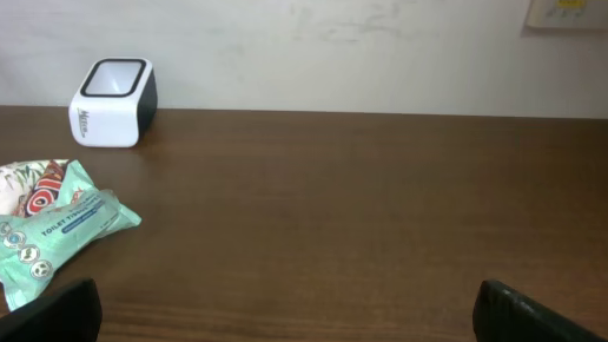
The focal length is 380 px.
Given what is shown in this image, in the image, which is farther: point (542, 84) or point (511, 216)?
point (542, 84)

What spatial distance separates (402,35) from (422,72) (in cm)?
6.8

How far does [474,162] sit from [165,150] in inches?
15.91

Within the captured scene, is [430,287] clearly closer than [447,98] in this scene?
Yes

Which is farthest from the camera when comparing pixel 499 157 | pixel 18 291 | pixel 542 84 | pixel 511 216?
pixel 542 84

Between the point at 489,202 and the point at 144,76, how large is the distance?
1.527 ft

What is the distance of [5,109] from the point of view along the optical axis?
0.600m

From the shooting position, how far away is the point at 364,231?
0.379 metres

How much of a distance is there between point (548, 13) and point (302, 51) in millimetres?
352

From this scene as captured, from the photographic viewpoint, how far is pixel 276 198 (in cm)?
41.9

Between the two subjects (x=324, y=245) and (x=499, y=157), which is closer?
(x=324, y=245)

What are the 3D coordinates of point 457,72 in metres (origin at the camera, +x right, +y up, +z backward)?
(0.239, 0.153, -0.600)

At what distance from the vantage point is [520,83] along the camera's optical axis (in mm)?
609

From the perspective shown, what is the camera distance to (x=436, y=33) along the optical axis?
0.567m

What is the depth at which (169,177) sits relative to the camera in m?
0.445

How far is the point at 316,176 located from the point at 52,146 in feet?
1.179

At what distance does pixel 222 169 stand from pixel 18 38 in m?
0.412

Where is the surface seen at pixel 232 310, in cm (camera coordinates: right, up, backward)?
(-5.5, -10.7, -29.3)

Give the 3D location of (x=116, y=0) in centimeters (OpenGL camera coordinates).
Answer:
(-27.6, 25.0, -53.8)

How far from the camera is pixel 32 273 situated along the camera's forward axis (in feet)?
0.915

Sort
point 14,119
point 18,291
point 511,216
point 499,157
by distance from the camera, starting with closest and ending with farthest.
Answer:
point 18,291 → point 511,216 → point 499,157 → point 14,119

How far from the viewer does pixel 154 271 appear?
32.1 centimetres

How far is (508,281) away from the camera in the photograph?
0.332 m
